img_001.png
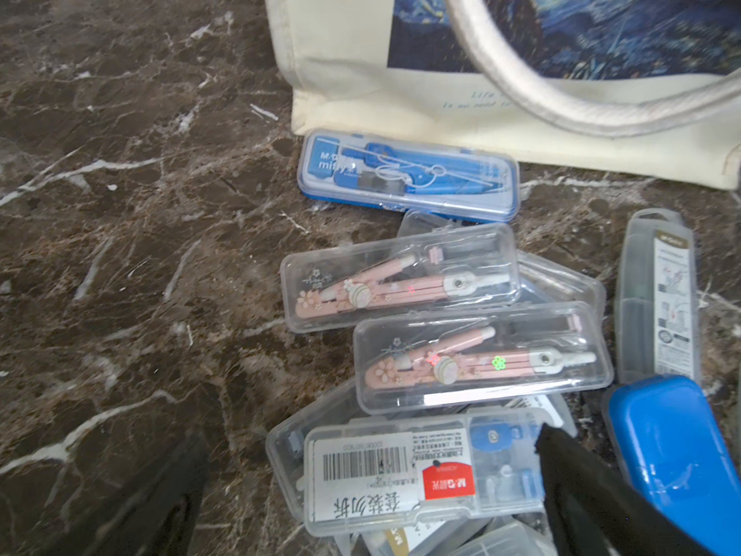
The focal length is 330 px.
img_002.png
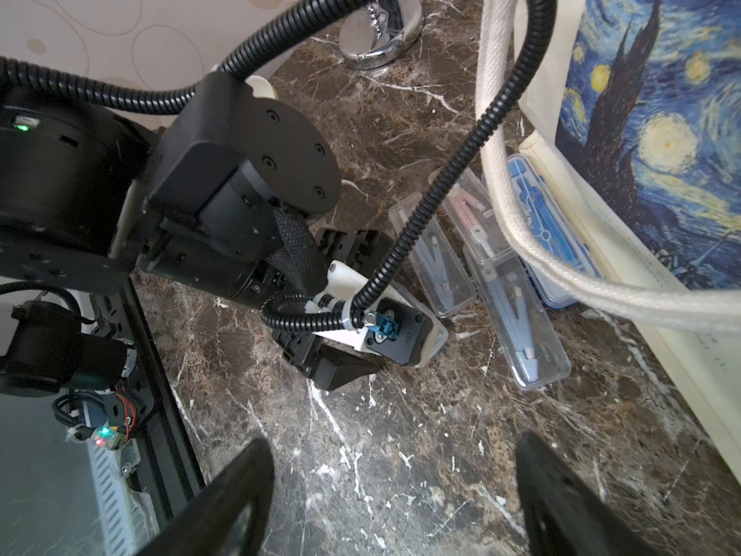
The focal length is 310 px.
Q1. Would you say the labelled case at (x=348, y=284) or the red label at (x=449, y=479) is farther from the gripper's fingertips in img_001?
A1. the labelled case

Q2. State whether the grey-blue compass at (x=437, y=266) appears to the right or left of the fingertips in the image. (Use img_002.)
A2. right

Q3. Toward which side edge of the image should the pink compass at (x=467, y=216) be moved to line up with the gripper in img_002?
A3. left

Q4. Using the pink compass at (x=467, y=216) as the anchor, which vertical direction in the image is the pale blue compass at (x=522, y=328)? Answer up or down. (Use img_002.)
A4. down

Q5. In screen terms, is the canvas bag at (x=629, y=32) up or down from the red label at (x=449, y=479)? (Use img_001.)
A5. up

